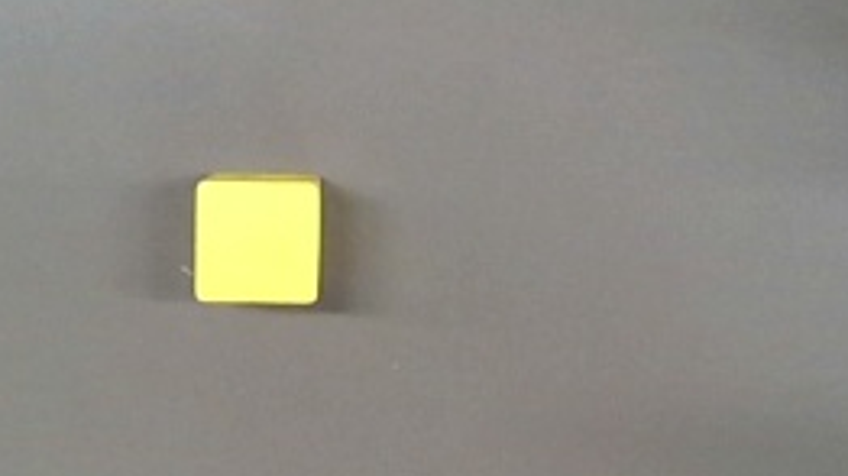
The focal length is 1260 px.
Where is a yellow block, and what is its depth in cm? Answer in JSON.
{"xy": [257, 221], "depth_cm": 49.9}
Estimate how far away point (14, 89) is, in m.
0.545
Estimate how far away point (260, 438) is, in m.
0.562
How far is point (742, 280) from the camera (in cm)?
55.4
